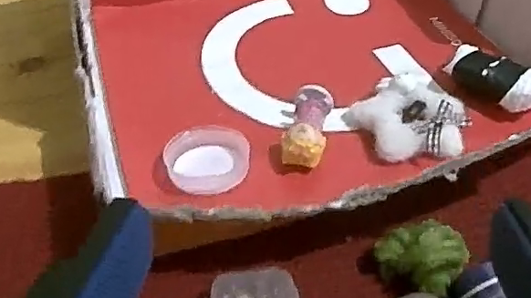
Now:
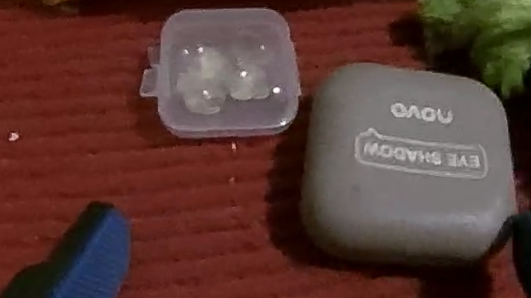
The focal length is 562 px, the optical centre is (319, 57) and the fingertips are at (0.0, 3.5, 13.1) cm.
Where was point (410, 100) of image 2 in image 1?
out of view
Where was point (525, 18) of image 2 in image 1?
[445, 257]
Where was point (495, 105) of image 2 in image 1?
out of view
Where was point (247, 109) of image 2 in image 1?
out of view
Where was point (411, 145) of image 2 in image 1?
out of view
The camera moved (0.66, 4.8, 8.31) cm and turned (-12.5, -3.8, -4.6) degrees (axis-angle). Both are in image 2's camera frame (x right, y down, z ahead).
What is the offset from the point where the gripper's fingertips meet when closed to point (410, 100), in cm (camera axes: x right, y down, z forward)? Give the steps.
Match in image 1: out of view, so can't triangulate
Depth ~ 12.8 cm
Right of the camera = (x - centre x) * depth / focal length = (410 - 319) * 12.8 / 562 = 2.1 cm
Down from the camera = (y - centre y) * depth / focal length = (100 - 57) * 12.8 / 562 = 1.0 cm
From the fingertips = (right, down, depth) - fingertips = (2.1, 1.0, 12.8) - (0.0, 3.5, 13.1) = (2.1, -2.5, -0.3) cm
Between the fingers? no
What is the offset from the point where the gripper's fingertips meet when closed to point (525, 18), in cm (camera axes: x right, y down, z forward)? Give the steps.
Match in image 1: (445, 257)
Lens distortion: too large to triangulate
Depth ~ 13.8 cm
Right of the camera ~ 5.3 cm
Down from the camera ~ -1.0 cm
From the fingertips = (right, down, depth) - fingertips = (5.3, -1.0, 13.8) - (0.0, 3.5, 13.1) = (5.3, -4.5, 0.7) cm
Between the fingers? no
